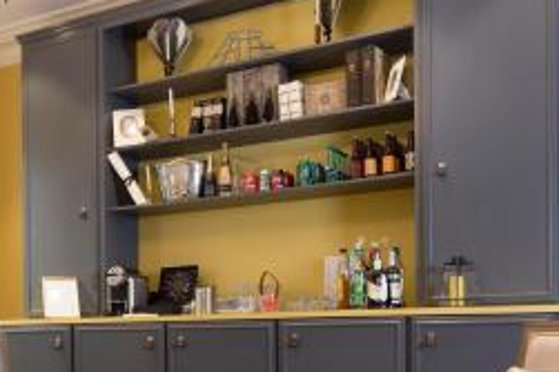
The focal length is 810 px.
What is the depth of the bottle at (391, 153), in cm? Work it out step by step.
Opposite edges: (391, 132), (391, 173)
Physical size ~ 20.4 cm
Apparent size = 173 - 132 = 41 px
Depth = focal length * physical size / apparent size = 810 * 20.4 / 41 = 403.0 cm
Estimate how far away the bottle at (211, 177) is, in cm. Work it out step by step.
Opposite edges: (209, 153), (208, 197)
Physical size ~ 24.6 cm
Apparent size = sqrt((209 - 208)**2 + (197 - 153)**2) = 44 px
Depth = focal length * physical size / apparent size = 810 * 24.6 / 44 = 452.9 cm
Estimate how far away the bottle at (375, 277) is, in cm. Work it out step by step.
Opposite edges: (375, 247), (377, 308)
Physical size ~ 29.3 cm
Apparent size = sqrt((377 - 375)**2 + (308 - 247)**2) = 61 px
Depth = focal length * physical size / apparent size = 810 * 29.3 / 61 = 389.1 cm
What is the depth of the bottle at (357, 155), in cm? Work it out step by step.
Opposite edges: (358, 138), (358, 178)
Physical size ~ 20.6 cm
Apparent size = 178 - 138 = 40 px
Depth = focal length * physical size / apparent size = 810 * 20.6 / 40 = 417.1 cm
